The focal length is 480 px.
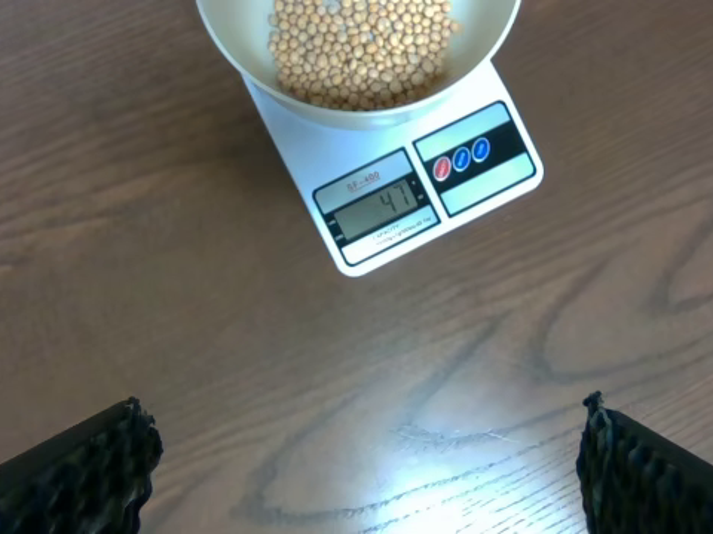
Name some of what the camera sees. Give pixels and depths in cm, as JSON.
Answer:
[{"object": "scale", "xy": [406, 187], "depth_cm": 31.3}, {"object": "bowl", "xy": [357, 55], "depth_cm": 29.0}]

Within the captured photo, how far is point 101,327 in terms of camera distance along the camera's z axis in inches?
12.84

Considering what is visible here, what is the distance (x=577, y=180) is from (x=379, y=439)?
0.730 feet

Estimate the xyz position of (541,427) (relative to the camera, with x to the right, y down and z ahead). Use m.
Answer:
(0.122, 0.107, 0.313)

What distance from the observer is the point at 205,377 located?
32.1 cm

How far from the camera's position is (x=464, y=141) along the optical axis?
31.3cm

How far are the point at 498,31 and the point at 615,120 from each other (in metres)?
0.151

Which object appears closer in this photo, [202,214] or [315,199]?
[315,199]

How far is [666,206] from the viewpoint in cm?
32.6

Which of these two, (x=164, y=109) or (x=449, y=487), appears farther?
(x=164, y=109)

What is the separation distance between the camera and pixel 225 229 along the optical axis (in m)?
0.331

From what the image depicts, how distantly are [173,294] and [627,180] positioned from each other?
32.2 cm

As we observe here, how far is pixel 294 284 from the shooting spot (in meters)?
0.326

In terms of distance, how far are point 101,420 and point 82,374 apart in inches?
10.86

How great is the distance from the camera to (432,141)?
313mm

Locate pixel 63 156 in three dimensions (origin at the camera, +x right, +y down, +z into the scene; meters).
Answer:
(-0.202, -0.076, 0.338)

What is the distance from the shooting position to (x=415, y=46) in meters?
0.289
